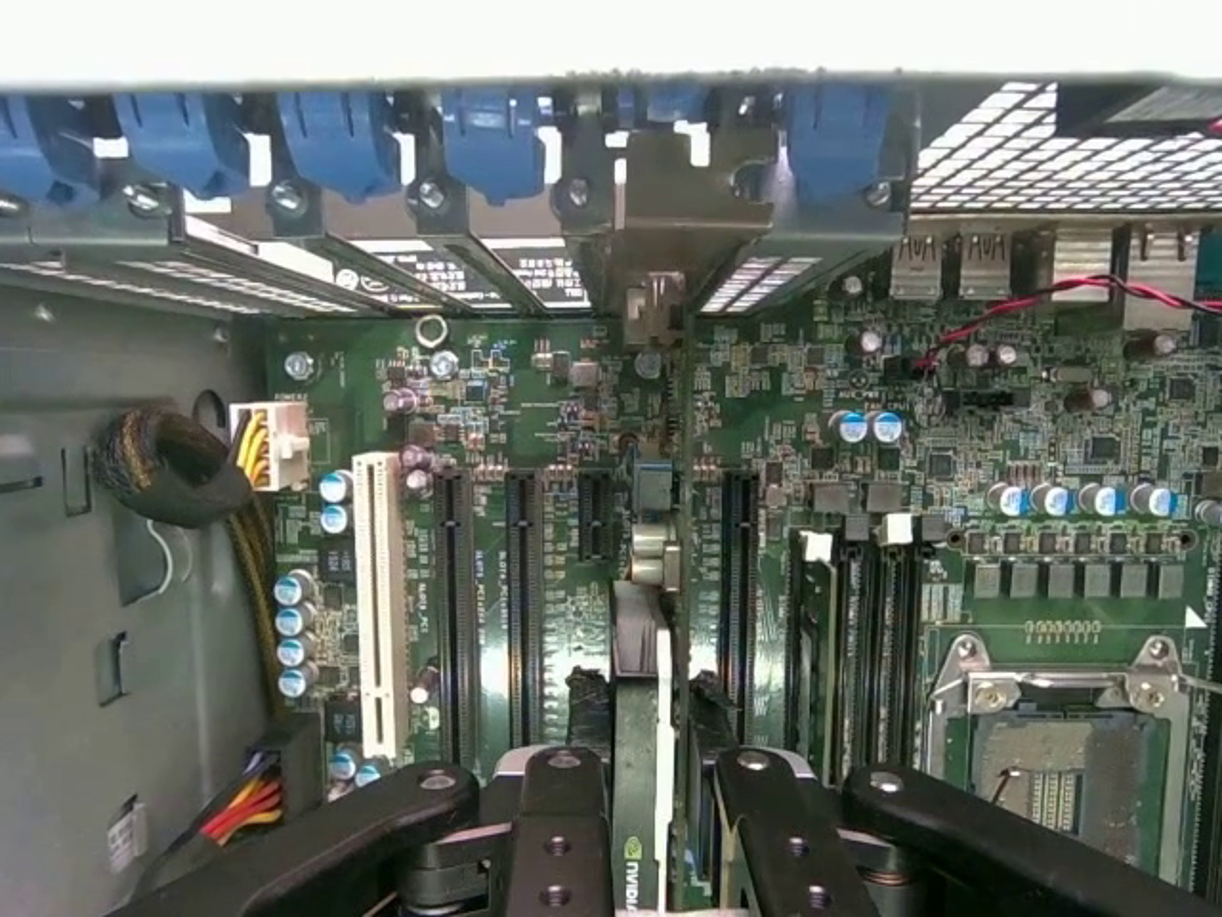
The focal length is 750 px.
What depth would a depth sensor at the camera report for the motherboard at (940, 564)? 8.5 inches.
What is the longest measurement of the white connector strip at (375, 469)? 3.4 inches.
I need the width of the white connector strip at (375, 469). 0.5 inches.
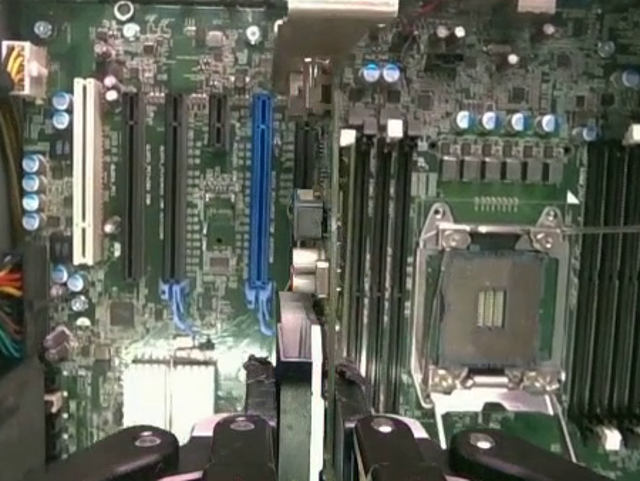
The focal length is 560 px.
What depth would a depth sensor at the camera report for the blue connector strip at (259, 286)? 10.5 inches.
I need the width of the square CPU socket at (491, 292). 2.0 inches.
